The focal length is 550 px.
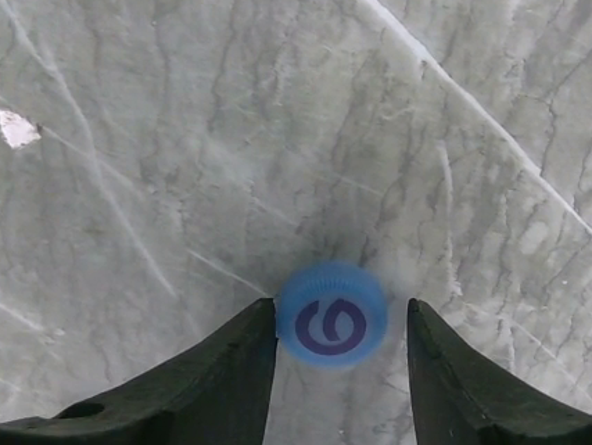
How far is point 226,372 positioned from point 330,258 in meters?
0.06

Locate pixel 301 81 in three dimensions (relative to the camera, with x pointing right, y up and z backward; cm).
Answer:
(0.2, 3.3, -12.9)

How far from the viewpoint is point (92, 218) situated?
14.6 centimetres

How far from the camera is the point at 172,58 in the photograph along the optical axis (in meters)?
0.13

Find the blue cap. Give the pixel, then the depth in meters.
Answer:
(332, 315), 0.146 meters

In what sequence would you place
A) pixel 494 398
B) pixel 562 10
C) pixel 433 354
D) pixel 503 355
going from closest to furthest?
pixel 494 398 → pixel 433 354 → pixel 562 10 → pixel 503 355

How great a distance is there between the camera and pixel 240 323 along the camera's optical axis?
0.12 m

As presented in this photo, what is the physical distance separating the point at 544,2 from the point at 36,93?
118mm

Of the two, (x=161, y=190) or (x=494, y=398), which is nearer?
(x=494, y=398)

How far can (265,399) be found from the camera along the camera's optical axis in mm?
133

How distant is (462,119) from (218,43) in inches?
2.37

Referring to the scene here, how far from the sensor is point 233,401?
4.00 inches

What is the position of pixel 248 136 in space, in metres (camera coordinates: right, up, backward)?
(-0.011, 0.021, -0.135)

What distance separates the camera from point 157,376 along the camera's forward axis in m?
0.09

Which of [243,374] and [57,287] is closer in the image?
[243,374]

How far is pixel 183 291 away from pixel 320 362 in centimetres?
4.3

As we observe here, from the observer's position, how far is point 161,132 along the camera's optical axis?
13.6 centimetres

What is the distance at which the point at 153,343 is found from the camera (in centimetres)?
16.3
